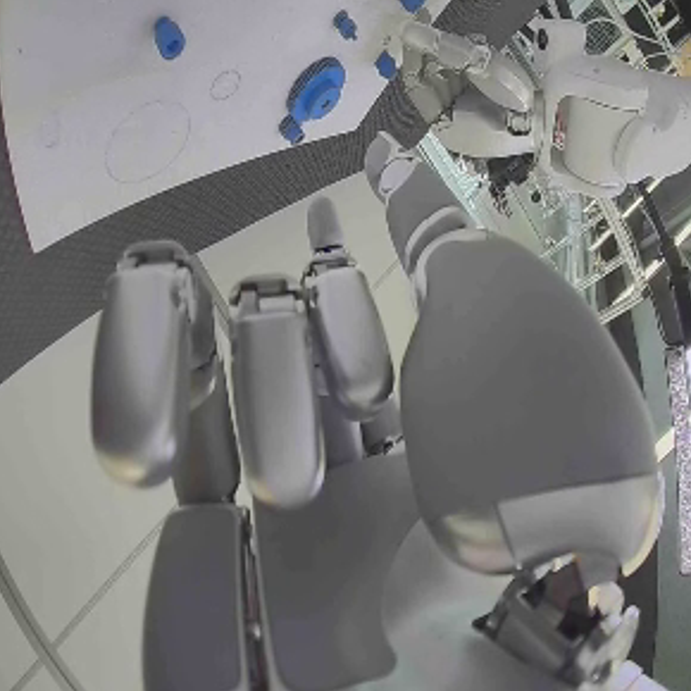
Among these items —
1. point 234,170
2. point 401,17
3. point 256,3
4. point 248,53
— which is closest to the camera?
point 256,3

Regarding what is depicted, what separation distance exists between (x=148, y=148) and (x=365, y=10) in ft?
0.642

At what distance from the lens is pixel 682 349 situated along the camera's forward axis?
1.335 ft

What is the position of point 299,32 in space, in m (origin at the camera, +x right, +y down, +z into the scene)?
(-0.045, -0.182, 0.192)

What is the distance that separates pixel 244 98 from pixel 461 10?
0.973 feet

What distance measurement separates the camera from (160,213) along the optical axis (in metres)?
0.269

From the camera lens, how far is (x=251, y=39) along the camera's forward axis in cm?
17.2

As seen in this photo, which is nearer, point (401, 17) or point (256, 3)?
point (256, 3)

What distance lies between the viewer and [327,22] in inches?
7.85

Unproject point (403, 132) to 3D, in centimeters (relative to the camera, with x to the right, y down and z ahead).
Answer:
(10.8, -34.2, 57.3)

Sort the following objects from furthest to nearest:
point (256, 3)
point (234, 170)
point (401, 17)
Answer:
point (234, 170) > point (401, 17) > point (256, 3)

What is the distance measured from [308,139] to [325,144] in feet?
0.181

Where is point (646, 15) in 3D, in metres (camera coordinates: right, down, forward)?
(3.406, -2.975, 1.677)

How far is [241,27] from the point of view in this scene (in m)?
0.157

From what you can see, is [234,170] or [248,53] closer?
[248,53]

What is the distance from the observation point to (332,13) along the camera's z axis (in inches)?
7.55

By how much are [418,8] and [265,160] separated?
20.7cm

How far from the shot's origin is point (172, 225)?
0.299 meters

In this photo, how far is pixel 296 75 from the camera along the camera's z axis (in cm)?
23.5

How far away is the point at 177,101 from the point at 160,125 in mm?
18

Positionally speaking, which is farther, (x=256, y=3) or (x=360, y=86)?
(x=360, y=86)

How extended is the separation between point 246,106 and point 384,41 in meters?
0.157

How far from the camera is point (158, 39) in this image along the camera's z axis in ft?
0.368
